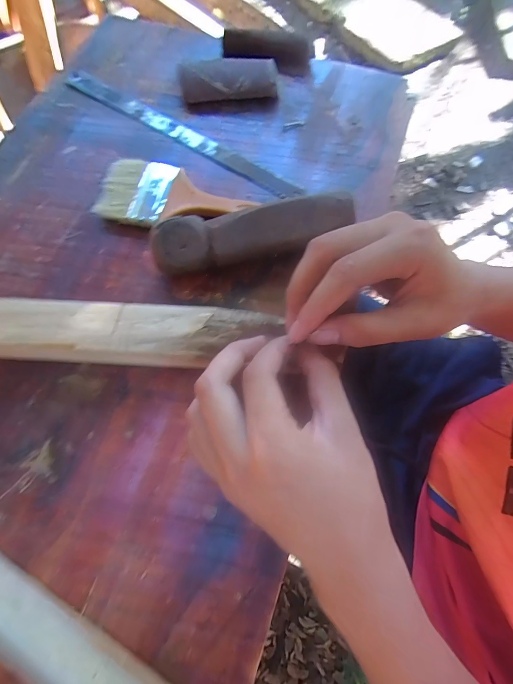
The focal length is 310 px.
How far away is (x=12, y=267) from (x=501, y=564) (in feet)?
1.573

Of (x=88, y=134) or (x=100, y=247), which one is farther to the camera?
(x=88, y=134)

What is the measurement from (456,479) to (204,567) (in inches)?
11.05

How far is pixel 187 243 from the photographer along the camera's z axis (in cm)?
23.9

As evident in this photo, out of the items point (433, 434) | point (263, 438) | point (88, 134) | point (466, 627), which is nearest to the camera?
point (263, 438)

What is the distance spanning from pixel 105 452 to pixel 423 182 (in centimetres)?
196.7

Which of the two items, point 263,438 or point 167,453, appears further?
point 167,453

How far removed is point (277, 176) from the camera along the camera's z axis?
0.317m

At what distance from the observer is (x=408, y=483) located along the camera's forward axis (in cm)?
36.8

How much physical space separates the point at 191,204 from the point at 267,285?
0.101m

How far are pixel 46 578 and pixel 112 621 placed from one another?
5.0cm

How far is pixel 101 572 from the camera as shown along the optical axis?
191 mm

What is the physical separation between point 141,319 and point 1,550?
0.178m

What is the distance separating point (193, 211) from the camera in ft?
0.928

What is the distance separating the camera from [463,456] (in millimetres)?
336

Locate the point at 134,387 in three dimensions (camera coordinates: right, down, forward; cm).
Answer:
(-9.4, 3.5, 23.5)

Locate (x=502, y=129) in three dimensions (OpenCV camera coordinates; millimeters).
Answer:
(1499, -1293, 2025)

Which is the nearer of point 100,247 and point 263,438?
point 263,438

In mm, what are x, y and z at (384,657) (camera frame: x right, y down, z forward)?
(74, 183, 174)

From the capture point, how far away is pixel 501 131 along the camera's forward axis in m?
2.004

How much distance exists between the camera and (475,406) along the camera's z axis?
378mm

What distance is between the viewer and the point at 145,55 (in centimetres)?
40.0

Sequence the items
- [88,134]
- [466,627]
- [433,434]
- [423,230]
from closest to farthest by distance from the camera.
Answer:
[423,230]
[466,627]
[88,134]
[433,434]
